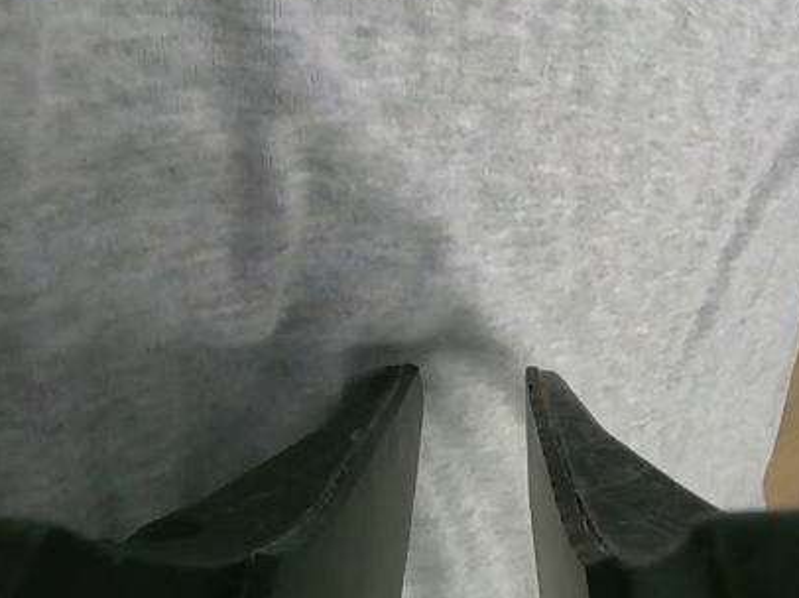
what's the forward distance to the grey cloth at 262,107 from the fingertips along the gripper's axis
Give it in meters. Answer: The grey cloth at 262,107: 0.010 meters.
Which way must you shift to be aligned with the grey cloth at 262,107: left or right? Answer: Should be left.
